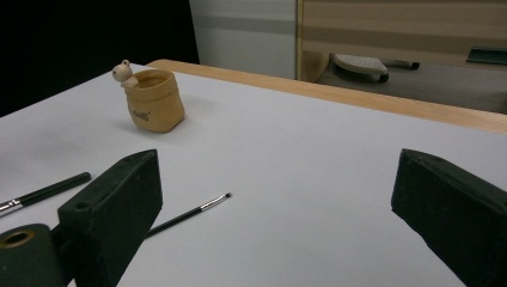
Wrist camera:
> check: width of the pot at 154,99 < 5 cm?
No
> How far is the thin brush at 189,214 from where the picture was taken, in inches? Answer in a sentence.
In camera coordinates, the thin brush at 189,214 has a depth of 10.6 in.
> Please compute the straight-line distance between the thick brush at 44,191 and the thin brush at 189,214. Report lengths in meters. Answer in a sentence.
The thick brush at 44,191 and the thin brush at 189,214 sit about 0.186 m from each other.
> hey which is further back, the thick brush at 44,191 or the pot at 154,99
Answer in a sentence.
Comparing how far the thick brush at 44,191 and the pot at 154,99 are from the camera, the farther is the pot.
